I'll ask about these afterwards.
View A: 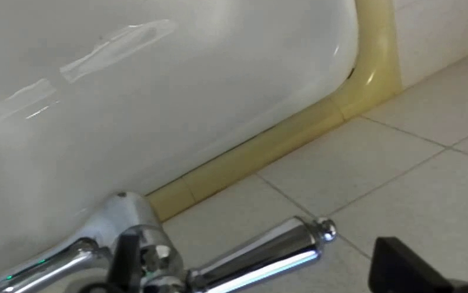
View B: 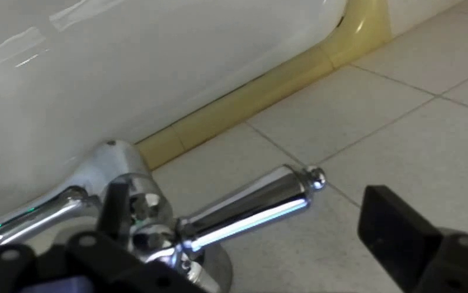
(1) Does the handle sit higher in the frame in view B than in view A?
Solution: Yes.
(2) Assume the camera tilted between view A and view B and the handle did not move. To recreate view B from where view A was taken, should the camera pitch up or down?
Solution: Down.
